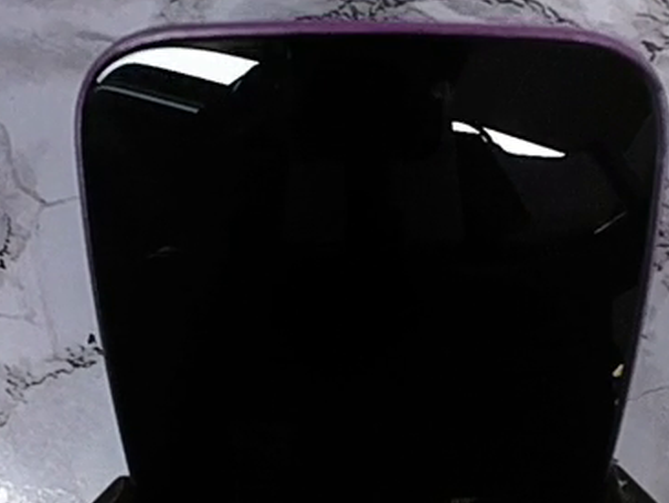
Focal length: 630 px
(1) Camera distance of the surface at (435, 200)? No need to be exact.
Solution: About 7 centimetres.
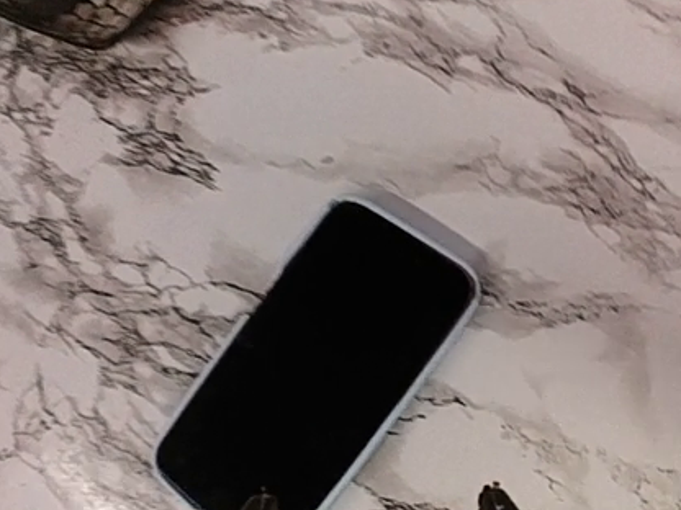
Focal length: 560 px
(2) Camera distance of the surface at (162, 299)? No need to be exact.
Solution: About 26 centimetres.
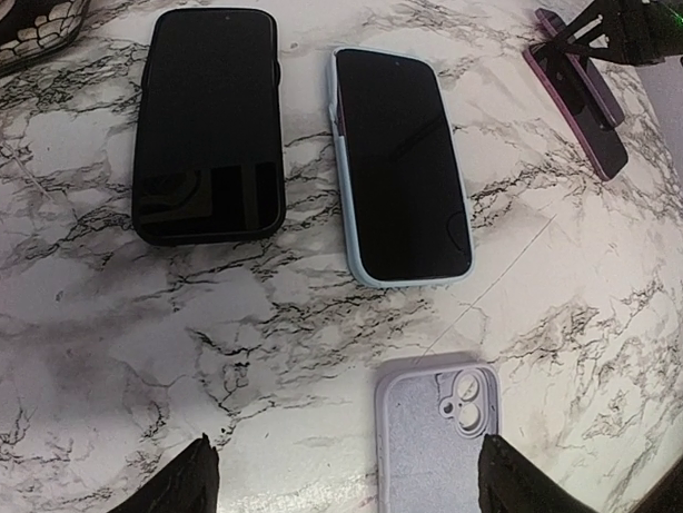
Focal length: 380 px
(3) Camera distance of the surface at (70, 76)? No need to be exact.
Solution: About 17 centimetres.
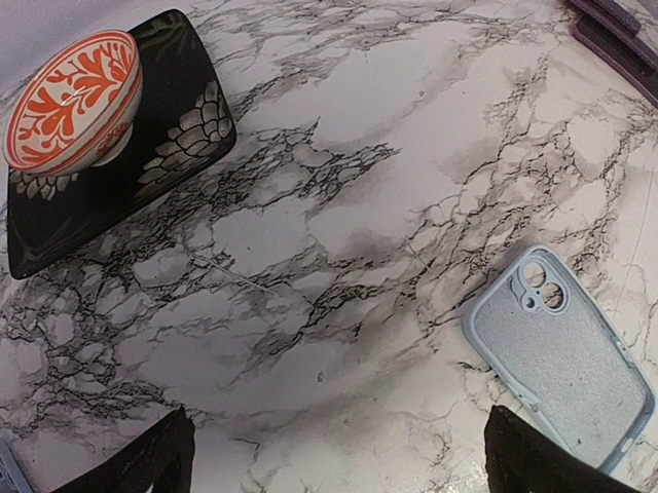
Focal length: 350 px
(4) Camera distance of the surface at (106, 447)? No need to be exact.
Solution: About 16 centimetres.
